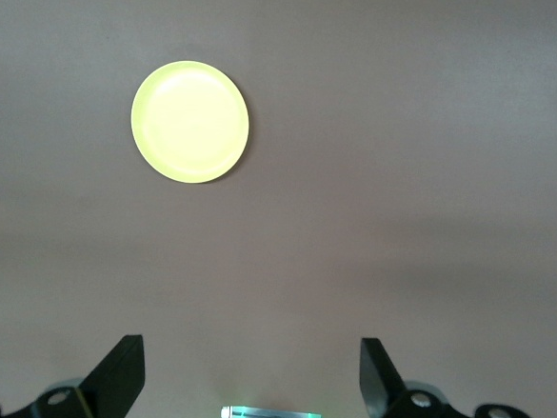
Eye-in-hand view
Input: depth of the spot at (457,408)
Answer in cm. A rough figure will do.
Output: 68 cm
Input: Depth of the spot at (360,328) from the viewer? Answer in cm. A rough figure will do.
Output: 66 cm
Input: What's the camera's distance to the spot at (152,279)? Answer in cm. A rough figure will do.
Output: 65 cm
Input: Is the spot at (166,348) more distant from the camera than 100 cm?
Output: no
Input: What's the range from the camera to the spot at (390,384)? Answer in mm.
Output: 114 mm
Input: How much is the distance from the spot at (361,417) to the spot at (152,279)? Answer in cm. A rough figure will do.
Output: 47 cm
